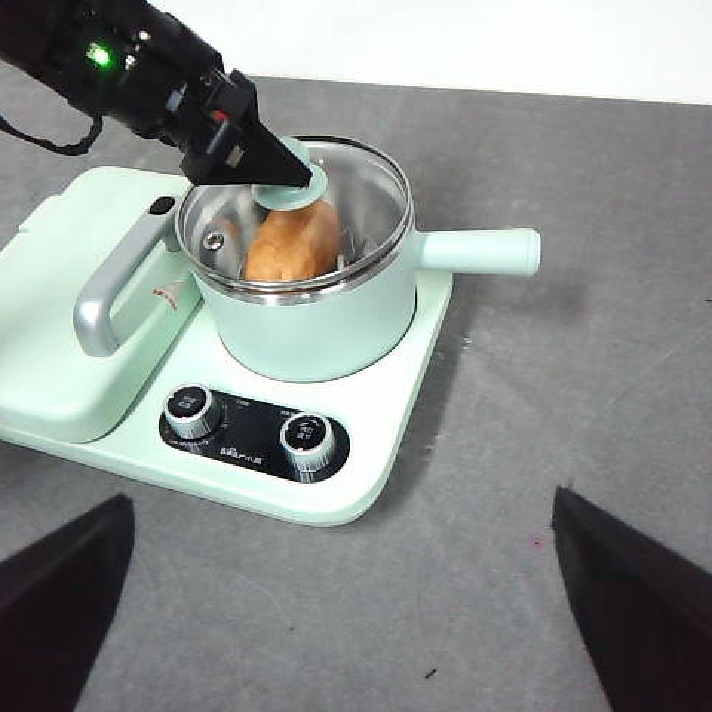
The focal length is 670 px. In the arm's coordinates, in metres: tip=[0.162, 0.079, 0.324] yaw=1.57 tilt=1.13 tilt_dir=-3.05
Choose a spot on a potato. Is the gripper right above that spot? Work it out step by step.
Potato: pixel (294, 242)
Going straight down, the gripper lands: below the picture
Offset right in the picture ≈ -0.062 m
Offset up in the picture ≈ 0.288 m
Picture right, in the arm's axes = (cos(yaw), sin(yaw)) = (cos(1.57), sin(1.57)) = (0.001, 1.000)
Picture up, in the arm's axes = (-sin(yaw), cos(yaw)) = (-1.000, 0.001)
Move = offset right × picture right + offset up × picture up = -0.062 × (0.001, 1.000) + 0.288 × (-1.000, 0.001) = (-0.288, -0.062) m
New position = tip + move = (0.162, 0.079) + (-0.288, -0.062) = (-0.126, 0.017) m
Length of the move = √((-0.288)² + (-0.062)²) = 0.295 m
Lined up (within 0.02 m)? 0.295 ≥ 0.02, so no
